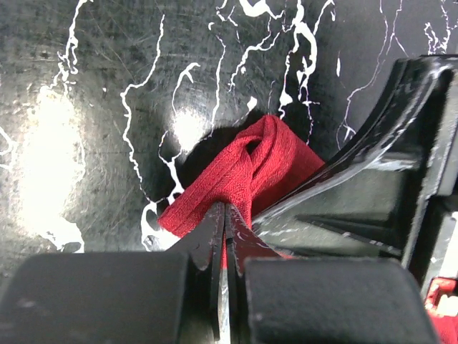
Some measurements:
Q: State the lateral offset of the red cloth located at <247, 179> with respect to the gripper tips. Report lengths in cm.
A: About 1.0 centimetres right.
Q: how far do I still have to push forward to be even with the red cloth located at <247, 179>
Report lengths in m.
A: 0.006 metres in the pointing direction.
